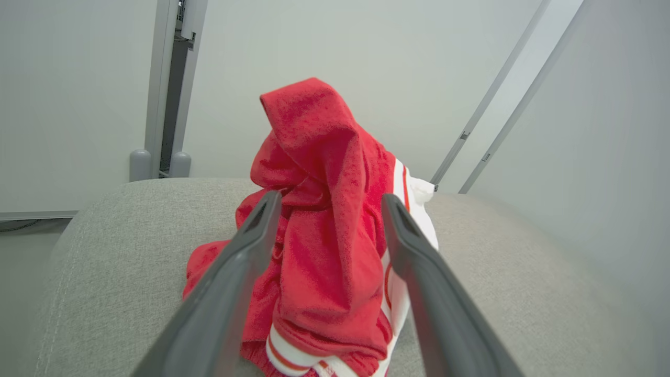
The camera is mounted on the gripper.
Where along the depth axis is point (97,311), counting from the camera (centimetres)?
18.1 centimetres

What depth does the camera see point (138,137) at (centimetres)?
52.5 centimetres

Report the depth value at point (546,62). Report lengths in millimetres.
929 millimetres

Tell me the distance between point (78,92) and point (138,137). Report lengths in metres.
0.122 metres

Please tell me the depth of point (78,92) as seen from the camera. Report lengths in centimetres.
43.2 centimetres

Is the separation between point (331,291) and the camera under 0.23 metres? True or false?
True

